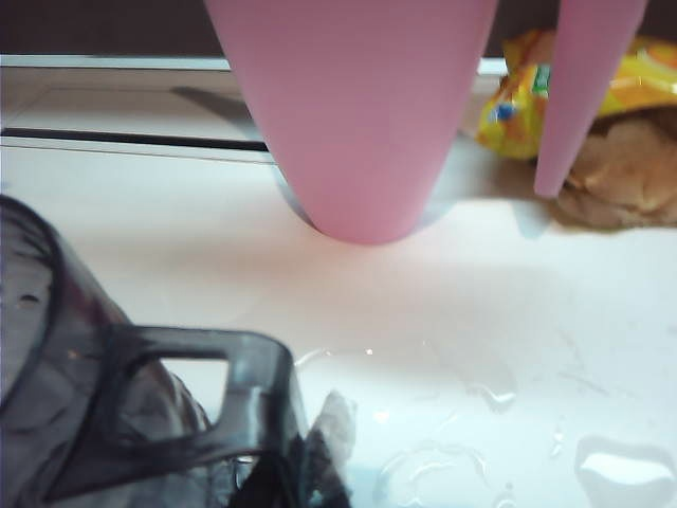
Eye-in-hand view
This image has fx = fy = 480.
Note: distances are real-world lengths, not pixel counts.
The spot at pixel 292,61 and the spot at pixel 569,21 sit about 120 mm from each other.
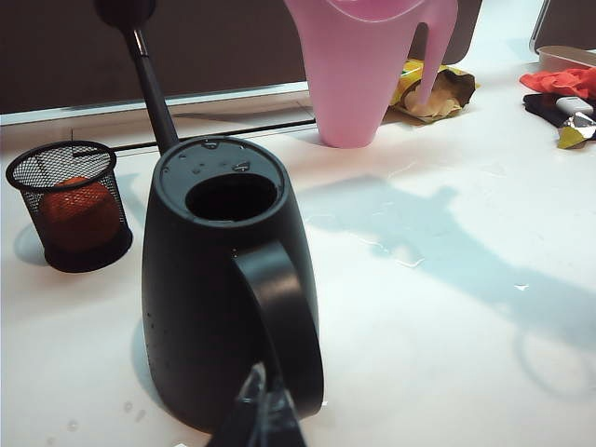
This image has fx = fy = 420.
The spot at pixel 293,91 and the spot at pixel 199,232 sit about 637 mm from each other.
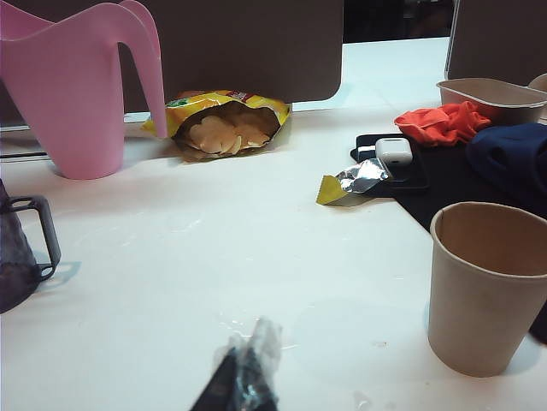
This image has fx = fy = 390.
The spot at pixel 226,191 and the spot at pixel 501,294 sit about 336 mm from each other.
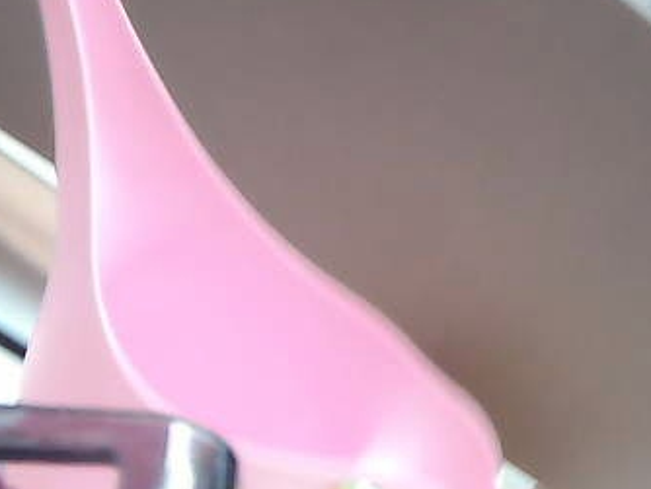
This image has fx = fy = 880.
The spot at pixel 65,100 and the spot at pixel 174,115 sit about 46 mm from each other.
